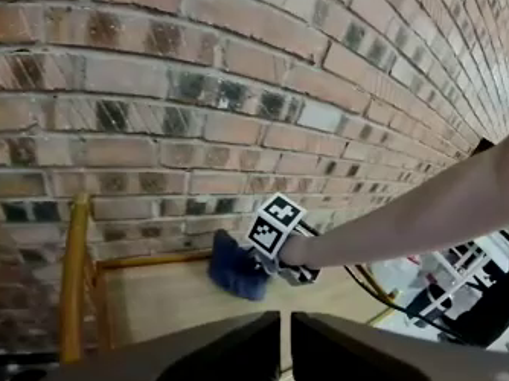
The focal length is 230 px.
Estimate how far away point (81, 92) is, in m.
0.240
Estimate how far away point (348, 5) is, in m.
0.322
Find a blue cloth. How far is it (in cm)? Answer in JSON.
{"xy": [233, 268], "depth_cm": 45.1}
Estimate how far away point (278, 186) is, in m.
0.558
